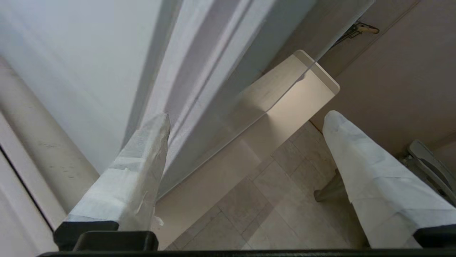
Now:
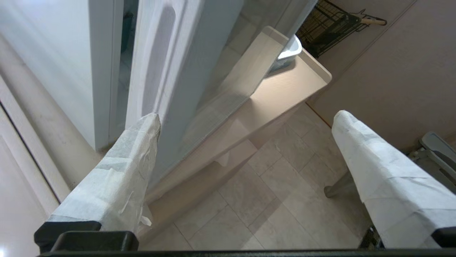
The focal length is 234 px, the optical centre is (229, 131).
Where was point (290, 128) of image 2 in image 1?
hidden
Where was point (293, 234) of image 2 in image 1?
[285, 240]
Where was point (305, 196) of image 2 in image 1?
[296, 201]
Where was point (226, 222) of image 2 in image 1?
[219, 230]
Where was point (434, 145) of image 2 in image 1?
[420, 153]
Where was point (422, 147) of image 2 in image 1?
[410, 155]
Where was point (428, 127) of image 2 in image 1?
[413, 134]
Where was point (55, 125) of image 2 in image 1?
[56, 153]
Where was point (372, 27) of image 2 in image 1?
[364, 34]
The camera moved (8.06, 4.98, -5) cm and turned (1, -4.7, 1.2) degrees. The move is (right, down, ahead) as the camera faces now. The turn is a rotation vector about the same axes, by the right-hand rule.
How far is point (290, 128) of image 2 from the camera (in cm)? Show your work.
Same point in image 1: hidden, so can't triangulate
Depth: about 193.9 cm
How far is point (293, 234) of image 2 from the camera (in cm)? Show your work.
Same point in image 1: (285, 240)
Lens distortion: small
Without the rotation = (285, 240) rotated by (-1, 4.7, -1.2) degrees = (309, 246)
Parallax in x = 309 - 293 = 16 px
Pixels from centre = 309 - 229 = 80 px
Depth = (focal length * move right - pixels from centre * move ahead) / parallax = (234 * 8.06 - 80 * (-5)) / 16 = (1886.04 - (-400)) / 16 = 2286.04 / 16 = 142.9 cm
